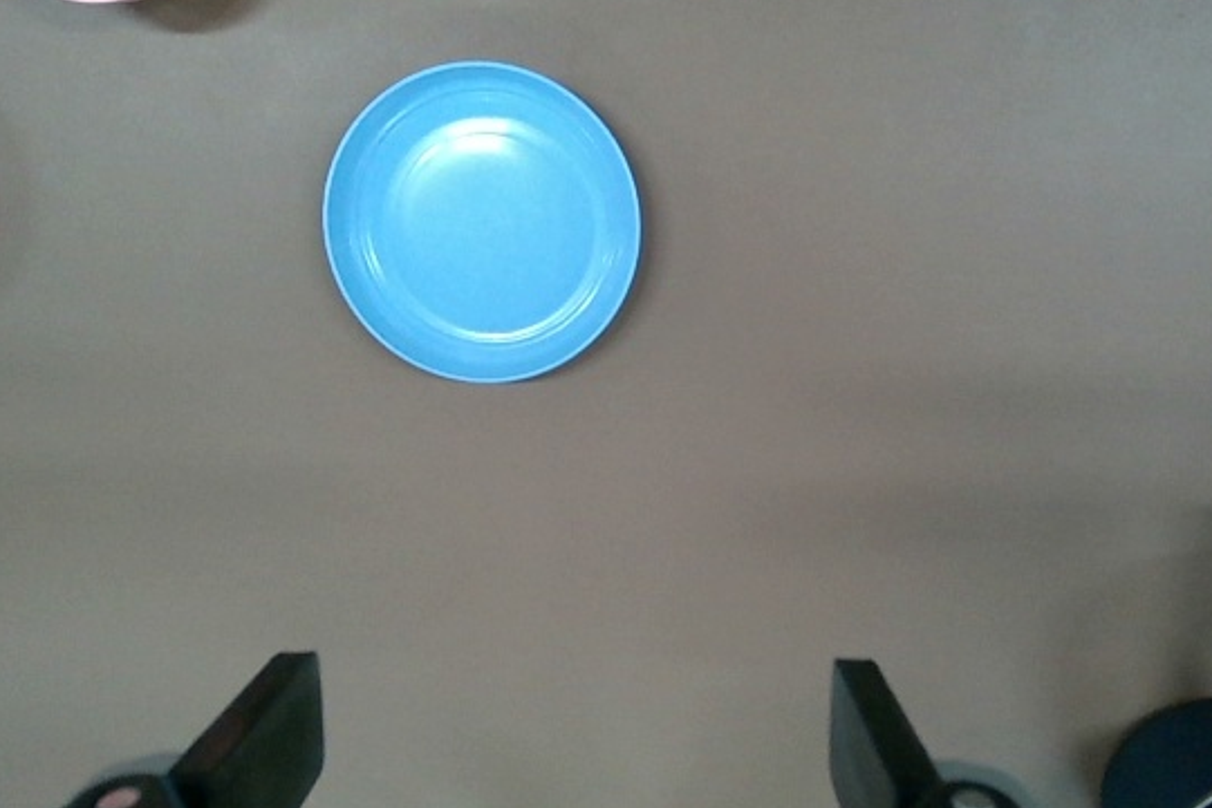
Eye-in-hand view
For this image, determine the depth of the blue plate. Answer in inches. Leave out the unit.
21.9
What's the minimum gripper opening that fits around the blue plate (inches)? Leave out the unit.
7.9
